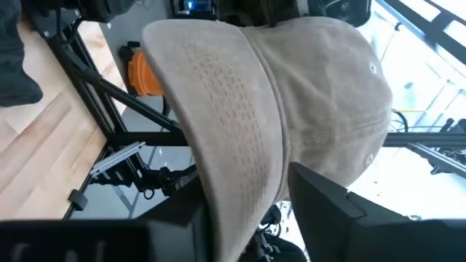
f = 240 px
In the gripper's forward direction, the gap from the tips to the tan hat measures two centimetres.
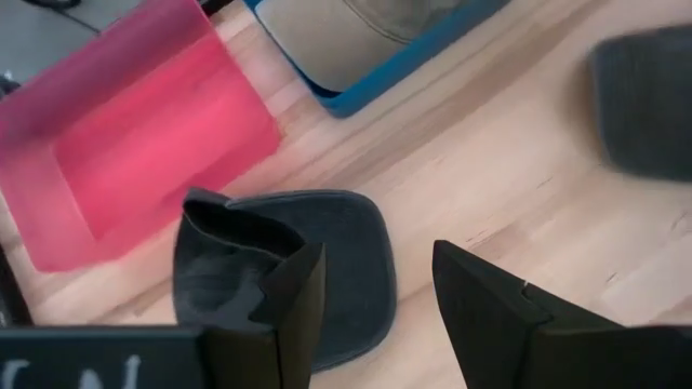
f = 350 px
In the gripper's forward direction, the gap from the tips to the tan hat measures twenty-six centimetres.
